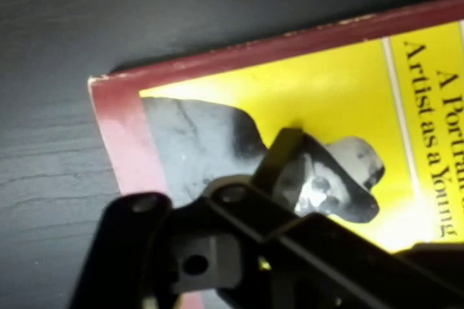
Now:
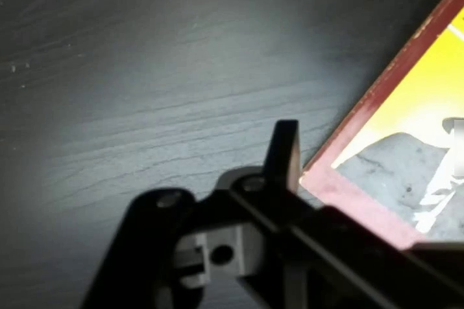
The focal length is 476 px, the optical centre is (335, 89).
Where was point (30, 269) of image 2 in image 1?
out of view
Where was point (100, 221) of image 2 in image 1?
out of view
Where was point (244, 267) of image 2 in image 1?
on the gripper
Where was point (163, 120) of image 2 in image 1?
[31, 123]
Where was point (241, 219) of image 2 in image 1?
on the gripper
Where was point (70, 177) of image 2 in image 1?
out of view
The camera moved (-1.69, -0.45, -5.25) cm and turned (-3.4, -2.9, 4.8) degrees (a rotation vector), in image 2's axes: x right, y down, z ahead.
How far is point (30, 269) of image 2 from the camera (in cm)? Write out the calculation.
In image 1: out of view, so can't triangulate
Depth: about 26.5 cm
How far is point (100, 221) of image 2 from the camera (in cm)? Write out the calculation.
In image 1: out of view, so can't triangulate
Depth: about 25.2 cm
